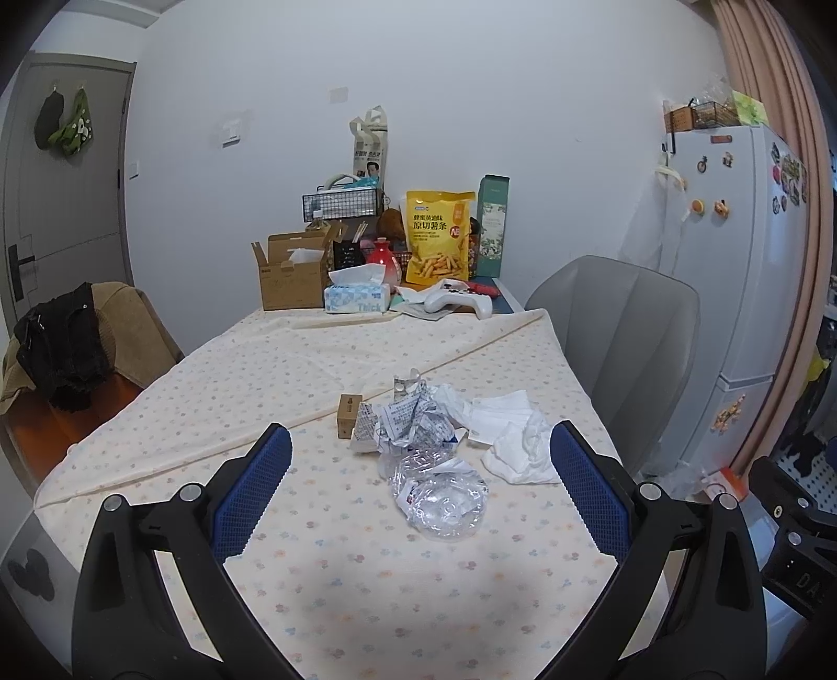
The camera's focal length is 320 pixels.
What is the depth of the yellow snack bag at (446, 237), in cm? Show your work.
Actual size ≈ 18.1 cm
Edge pixels: (407, 237), (468, 238)
Size in the image = √((468 − 407)² + (238 − 237)²) = 61 px
Depth = focal length × actual size ÷ size in the image = 320 × 18.1 ÷ 61 = 95.0 cm
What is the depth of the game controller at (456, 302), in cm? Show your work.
Actual size ≈ 14.8 cm
Edge pixels: (426, 298), (492, 308)
Size in the image = √((492 − 426)² + (308 − 298)²) = 67 px
Depth = focal length × actual size ÷ size in the image = 320 × 14.8 ÷ 67 = 70.7 cm
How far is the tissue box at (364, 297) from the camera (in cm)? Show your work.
Actual size ≈ 14.7 cm
Edge pixels: (324, 298), (389, 297)
Size in the image = √((389 − 324)² + (298 − 297)²) = 65 px
Depth = focal length × actual size ÷ size in the image = 320 × 14.7 ÷ 65 = 72.4 cm
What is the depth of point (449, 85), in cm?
89.8
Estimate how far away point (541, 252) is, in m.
1.114
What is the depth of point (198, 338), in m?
1.335
